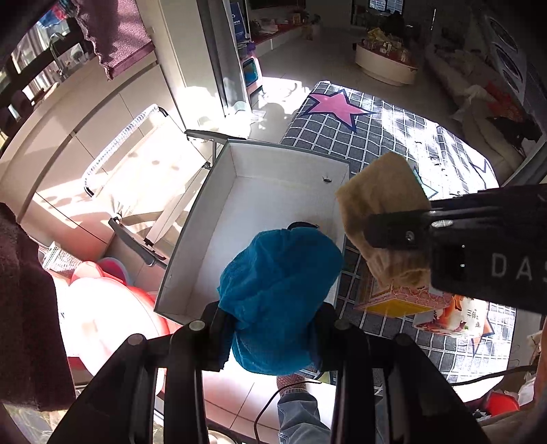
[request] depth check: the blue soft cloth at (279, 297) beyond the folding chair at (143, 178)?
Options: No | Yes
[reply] No
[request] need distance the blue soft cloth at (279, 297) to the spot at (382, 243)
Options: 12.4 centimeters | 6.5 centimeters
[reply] 6.5 centimeters
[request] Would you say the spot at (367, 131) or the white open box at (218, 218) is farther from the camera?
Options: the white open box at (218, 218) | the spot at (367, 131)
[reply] the spot at (367, 131)
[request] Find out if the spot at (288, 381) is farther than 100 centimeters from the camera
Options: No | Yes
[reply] No
